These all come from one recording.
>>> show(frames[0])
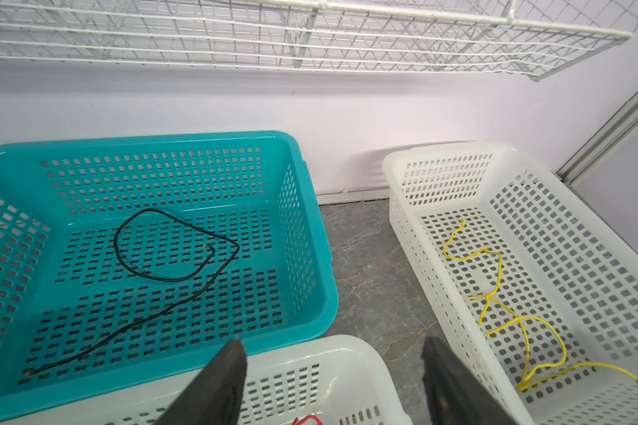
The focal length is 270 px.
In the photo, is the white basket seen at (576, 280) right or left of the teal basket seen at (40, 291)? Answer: Right
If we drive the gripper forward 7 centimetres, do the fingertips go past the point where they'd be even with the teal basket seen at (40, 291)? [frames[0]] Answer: No
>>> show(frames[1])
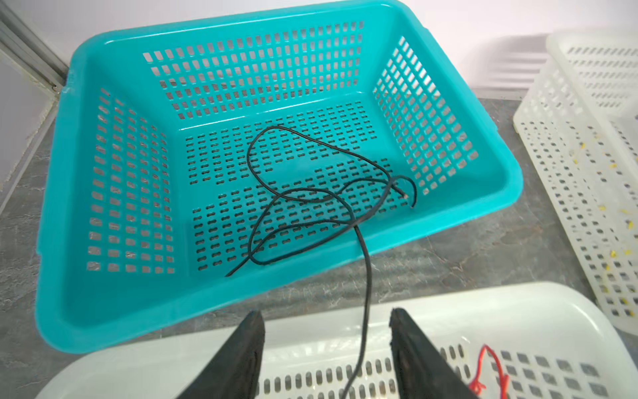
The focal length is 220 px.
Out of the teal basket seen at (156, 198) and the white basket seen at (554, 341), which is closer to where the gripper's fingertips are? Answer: The white basket
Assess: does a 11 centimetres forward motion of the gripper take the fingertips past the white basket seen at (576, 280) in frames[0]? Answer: No
